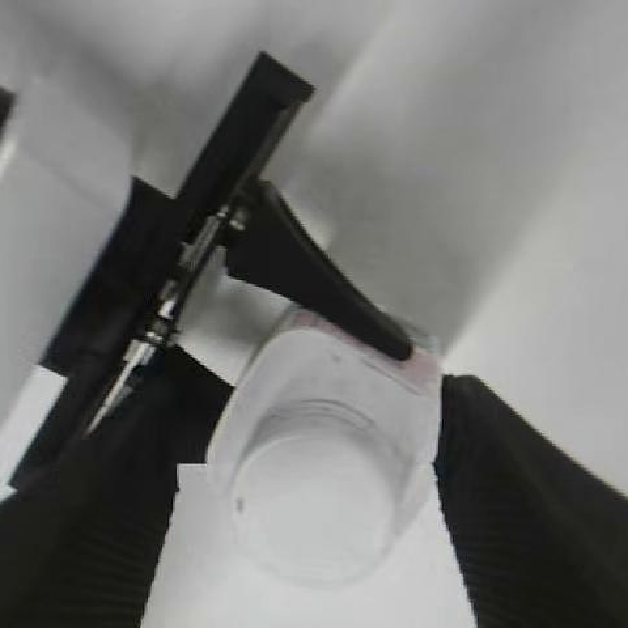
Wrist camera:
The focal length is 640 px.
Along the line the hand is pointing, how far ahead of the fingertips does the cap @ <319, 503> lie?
1.1 centimeters
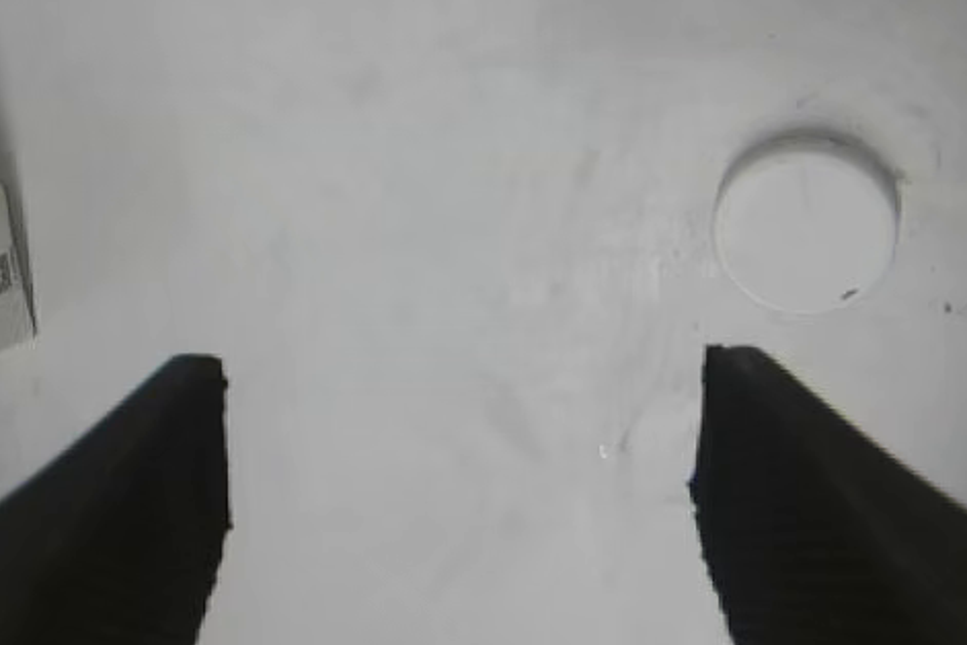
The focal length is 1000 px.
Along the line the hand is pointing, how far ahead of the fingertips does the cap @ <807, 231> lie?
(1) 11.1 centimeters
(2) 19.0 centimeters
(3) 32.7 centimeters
(1)
